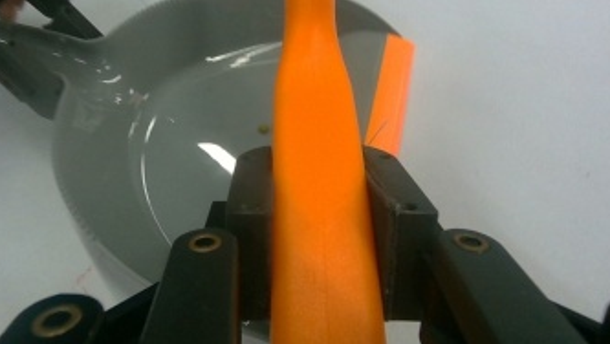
camera to the pan at pixel (173, 149) longer than camera to the spatula at pixel (315, 75)? Answer in JSON.
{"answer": true}
Identify the one closer to the camera: point (213, 132) or point (605, 225). Answer in JSON.
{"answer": "point (605, 225)"}
Estimate the depth separation of point (114, 32) relative to point (266, 158). Report lengths in centimeters. Answer in JSON.
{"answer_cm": 8.4}
How far is it from the spatula at pixel (315, 75) over to the pan at pixel (173, 149) (centimeters)? Answer in JSON.
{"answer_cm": 11.1}
camera to point (11, 88) distance pls
Report lengths in centimeters. Answer in JSON.
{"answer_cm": 16.7}
What is the Euclidean distance between point (127, 112) and point (266, 158) (centimeters)? Answer in JSON.
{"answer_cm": 12.6}
